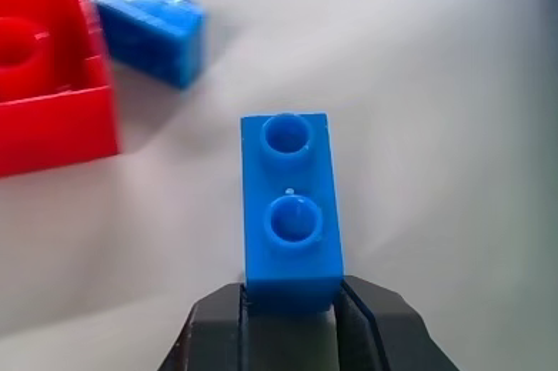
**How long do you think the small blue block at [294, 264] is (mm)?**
Roughly 36 millimeters.

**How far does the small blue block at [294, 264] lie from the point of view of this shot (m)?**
Roughly 0.090 meters.

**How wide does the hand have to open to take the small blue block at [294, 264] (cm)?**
Roughly 1.6 centimeters.

